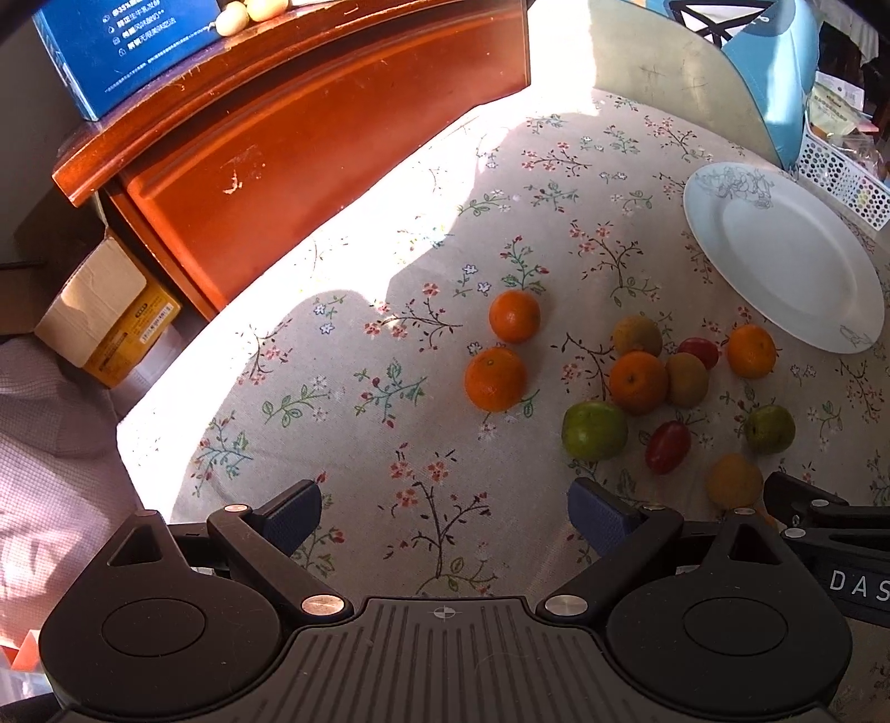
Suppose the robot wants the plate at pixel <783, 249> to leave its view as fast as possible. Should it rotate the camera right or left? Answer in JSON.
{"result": "left"}
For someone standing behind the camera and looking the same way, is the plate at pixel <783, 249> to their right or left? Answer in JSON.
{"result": "right"}
